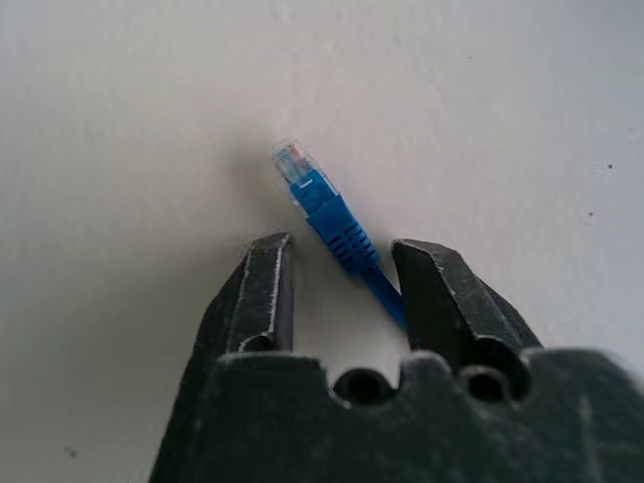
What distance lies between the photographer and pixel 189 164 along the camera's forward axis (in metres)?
0.109

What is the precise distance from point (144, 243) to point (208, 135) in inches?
1.35

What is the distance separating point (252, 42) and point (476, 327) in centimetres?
9.5

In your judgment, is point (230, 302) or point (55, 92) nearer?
point (230, 302)

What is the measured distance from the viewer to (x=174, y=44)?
110mm

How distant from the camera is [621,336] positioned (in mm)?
121

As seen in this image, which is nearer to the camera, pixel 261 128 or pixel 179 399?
pixel 179 399

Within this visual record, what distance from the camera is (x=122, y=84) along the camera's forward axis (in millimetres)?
108

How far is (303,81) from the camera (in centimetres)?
11.3

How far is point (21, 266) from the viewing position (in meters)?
0.105

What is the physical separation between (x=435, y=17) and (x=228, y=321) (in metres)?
0.107

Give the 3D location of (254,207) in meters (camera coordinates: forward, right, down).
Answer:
(0.110, -0.017, -0.009)

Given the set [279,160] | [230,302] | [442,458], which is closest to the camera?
[442,458]

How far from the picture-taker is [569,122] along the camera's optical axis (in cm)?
12.0

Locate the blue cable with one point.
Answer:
(337,232)

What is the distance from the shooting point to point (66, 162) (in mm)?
106

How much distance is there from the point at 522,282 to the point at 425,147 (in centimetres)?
5.0

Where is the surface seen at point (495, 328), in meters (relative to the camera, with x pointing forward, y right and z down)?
(0.067, 0.030, 0.015)
